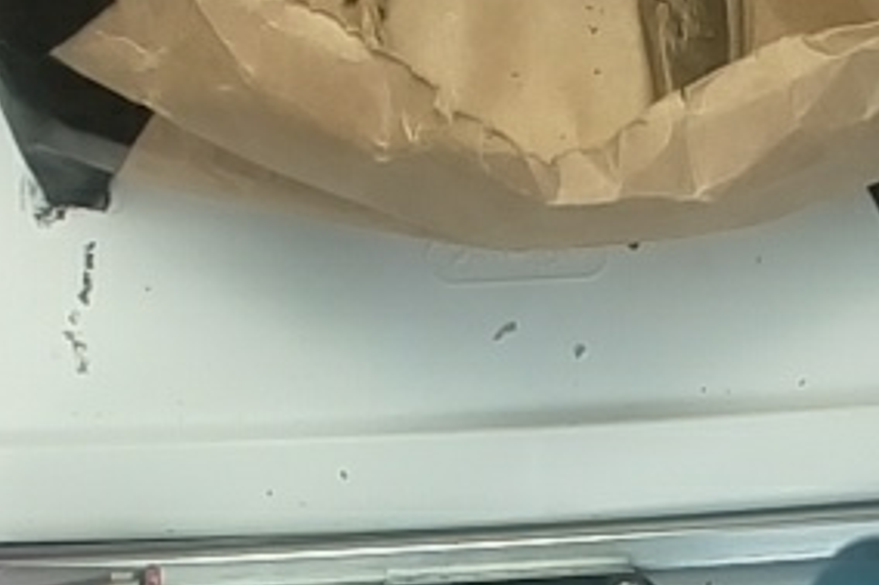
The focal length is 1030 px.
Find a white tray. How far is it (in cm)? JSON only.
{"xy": [530, 388], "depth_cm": 28.2}
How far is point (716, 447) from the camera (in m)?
0.280
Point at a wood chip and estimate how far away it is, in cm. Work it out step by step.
Position in the image: (688, 10)
Edges: (639, 16), (724, 4)
Span in the image = √((724 - 639)² + (16 - 4)²) = 86 px
Physical span ≈ 2.3 cm
Depth = focal length × physical span / span in the image = 1030 × 2.3 / 86 = 27.5 cm
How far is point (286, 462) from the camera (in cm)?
28.3
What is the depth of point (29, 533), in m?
0.284
